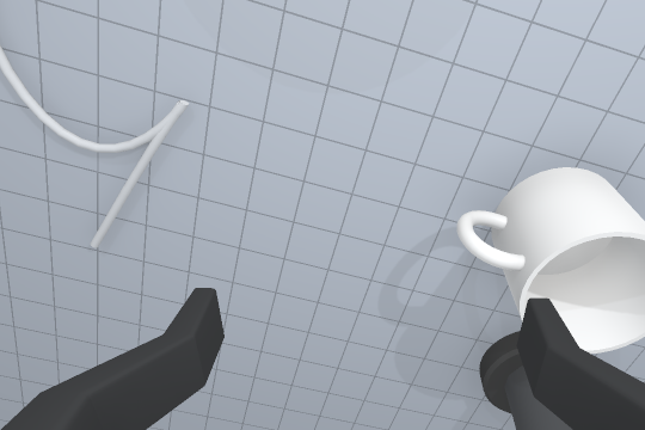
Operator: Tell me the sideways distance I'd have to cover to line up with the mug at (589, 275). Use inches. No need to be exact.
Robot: right: 6 in
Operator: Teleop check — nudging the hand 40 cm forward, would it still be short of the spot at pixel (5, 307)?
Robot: no
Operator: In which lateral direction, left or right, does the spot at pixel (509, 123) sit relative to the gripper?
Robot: right
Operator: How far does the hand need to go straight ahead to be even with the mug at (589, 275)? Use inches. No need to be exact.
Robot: about 7 in
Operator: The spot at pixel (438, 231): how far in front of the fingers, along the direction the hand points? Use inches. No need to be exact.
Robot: about 8 in
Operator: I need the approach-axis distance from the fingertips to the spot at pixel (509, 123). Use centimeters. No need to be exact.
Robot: about 19 cm
